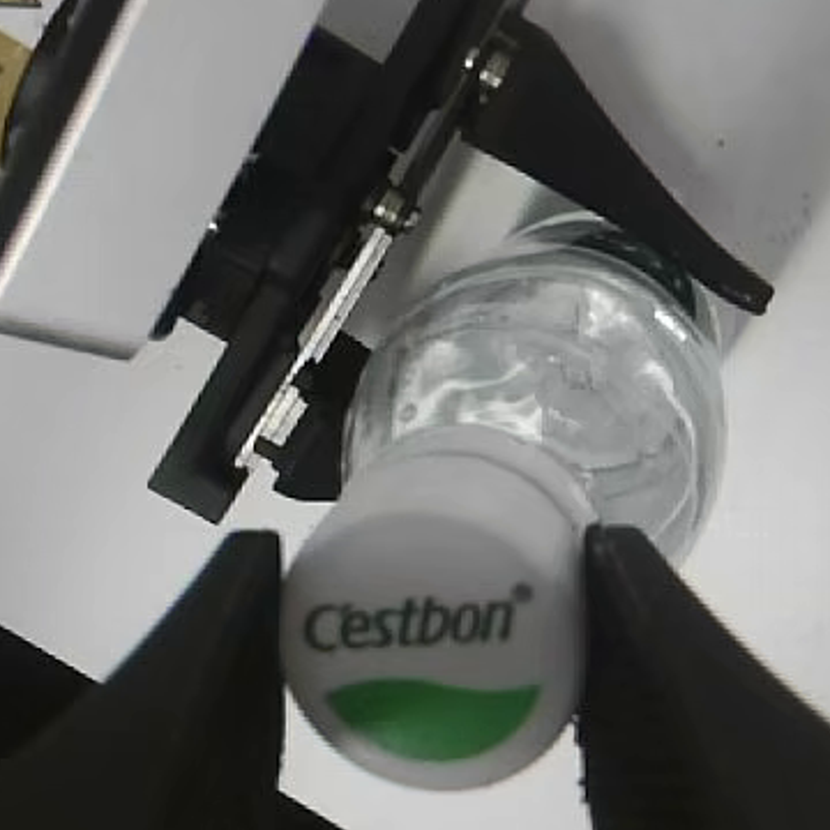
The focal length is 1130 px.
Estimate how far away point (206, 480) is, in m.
0.242
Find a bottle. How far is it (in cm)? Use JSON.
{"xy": [542, 402], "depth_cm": 14.7}
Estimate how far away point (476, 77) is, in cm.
20.9
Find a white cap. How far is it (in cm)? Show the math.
Pixel: (434, 632)
Endpoints: (424, 787), (444, 430)
Size in the image = √((444 - 424)² + (787 - 430)²) = 358 px
Physical size ≈ 3.5 cm
Distance from the camera = focal length × physical size / size in the image = 1130 × 3.5 / 358 = 11.0 cm
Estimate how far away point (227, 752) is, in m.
0.092
